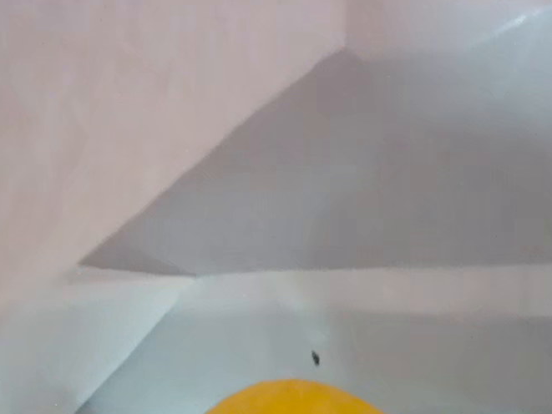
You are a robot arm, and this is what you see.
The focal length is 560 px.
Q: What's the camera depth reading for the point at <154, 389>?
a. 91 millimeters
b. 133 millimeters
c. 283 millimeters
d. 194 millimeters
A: d. 194 millimeters
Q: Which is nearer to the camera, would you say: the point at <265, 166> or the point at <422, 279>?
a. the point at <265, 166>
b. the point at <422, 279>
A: b. the point at <422, 279>
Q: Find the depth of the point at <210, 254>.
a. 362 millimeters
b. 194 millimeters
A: b. 194 millimeters
